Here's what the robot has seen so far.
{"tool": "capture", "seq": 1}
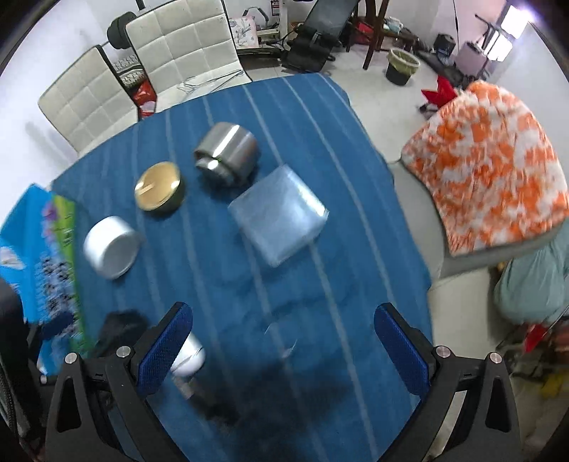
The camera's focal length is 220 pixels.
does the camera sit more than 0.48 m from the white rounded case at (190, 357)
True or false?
False
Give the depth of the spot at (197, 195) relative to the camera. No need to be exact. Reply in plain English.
About 0.25 m from the camera.
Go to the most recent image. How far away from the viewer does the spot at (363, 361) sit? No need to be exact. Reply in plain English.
Around 0.21 m.
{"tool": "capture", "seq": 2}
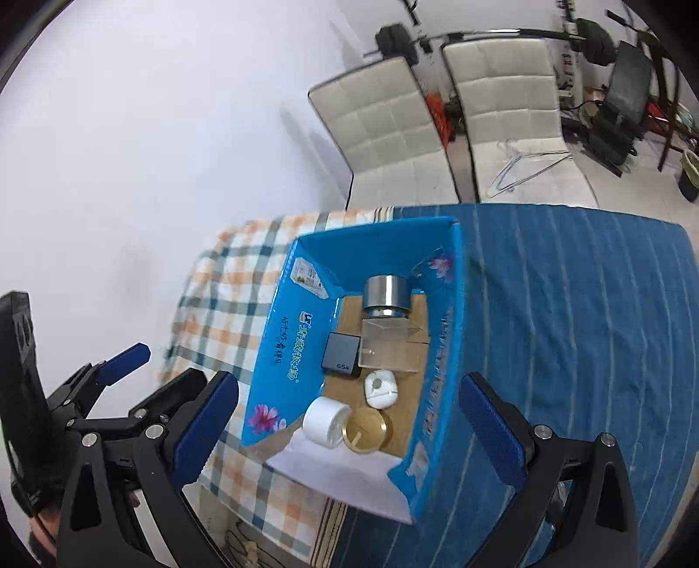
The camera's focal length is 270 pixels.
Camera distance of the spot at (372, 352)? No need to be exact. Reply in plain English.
It's roughly 0.35 m from the lens.
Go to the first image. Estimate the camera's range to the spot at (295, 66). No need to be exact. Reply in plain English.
Estimated at 1.16 m.
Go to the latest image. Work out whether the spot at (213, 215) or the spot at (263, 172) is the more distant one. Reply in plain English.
It would be the spot at (263, 172).
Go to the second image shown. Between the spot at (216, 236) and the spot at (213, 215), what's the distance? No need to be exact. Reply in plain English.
The distance is about 0.06 m.
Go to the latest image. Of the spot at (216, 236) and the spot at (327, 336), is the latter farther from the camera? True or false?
False
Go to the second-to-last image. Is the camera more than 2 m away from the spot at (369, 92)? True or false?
False
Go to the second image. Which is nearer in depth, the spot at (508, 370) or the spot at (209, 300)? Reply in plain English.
The spot at (508, 370) is nearer.
